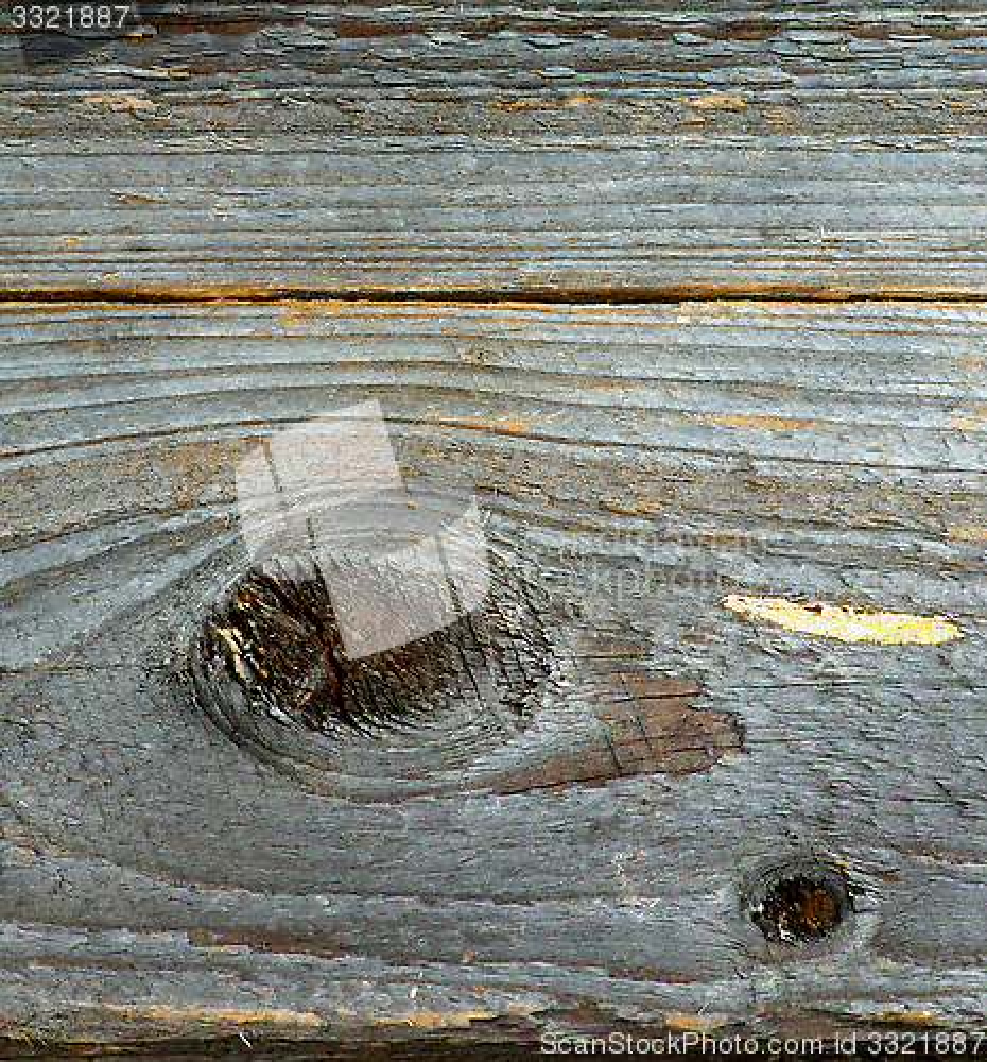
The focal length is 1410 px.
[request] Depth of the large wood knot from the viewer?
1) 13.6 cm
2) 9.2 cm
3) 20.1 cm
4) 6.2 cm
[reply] 3
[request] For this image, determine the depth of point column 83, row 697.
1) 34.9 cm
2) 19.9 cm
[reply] 2
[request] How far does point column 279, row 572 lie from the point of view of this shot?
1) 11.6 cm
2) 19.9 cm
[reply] 2
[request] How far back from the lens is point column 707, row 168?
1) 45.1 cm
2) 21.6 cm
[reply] 2
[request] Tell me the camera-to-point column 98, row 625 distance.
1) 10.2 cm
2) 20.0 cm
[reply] 2
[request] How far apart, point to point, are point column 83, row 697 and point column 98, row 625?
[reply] 1.0 cm
